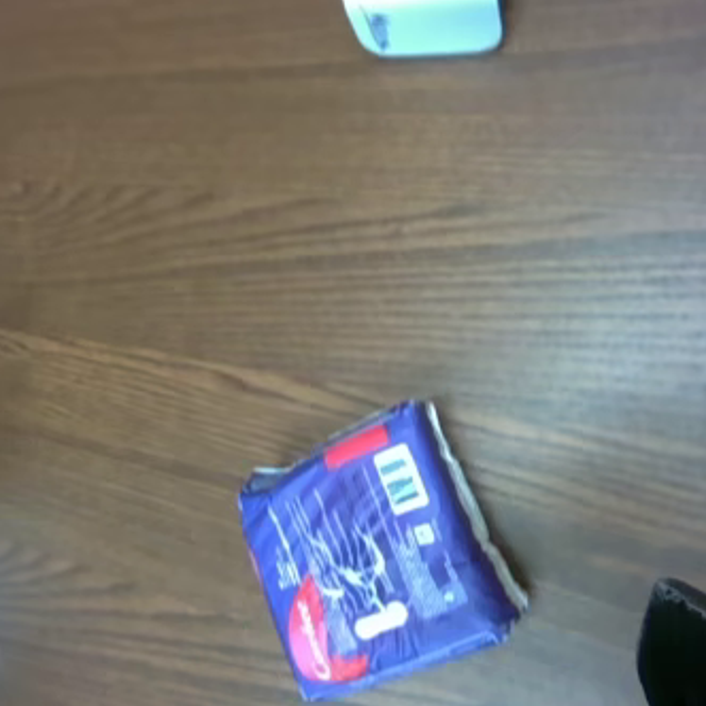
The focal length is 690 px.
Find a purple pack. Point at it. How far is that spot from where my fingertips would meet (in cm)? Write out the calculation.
Where the fingertips would meet: at (302, 615), depth ~ 9.5 cm
Purple pack: at (392, 592), depth ~ 35.3 cm
Forward = object depth - fingertip depth = 35.3 - 9.5 = 25.8 cm
Right of the fingertips ~ 4.5 cm
Down from the fingertips ~ 8.3 cm
Total distance = sqrt(forward**2 + right**2 + down**2) = sqrt(25.8**2 + 4.5**2 + 8.3**2) = 27.5 cm
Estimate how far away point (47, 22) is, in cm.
57.4
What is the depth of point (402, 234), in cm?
43.0
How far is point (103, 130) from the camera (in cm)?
53.8
